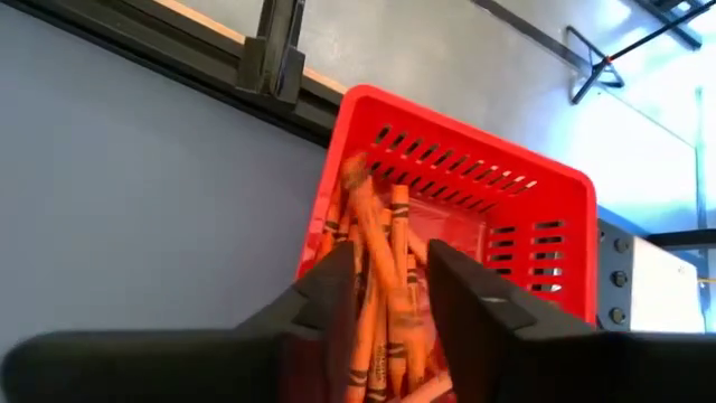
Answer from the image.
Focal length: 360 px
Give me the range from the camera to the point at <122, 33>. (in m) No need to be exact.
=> about 0.14 meters
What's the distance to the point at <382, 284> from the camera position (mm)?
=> about 142 millimeters
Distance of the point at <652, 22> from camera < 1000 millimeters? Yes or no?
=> no
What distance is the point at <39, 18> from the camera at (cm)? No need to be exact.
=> about 14 centimeters
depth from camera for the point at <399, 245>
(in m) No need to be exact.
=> about 0.15 meters
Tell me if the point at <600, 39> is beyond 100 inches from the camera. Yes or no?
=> no
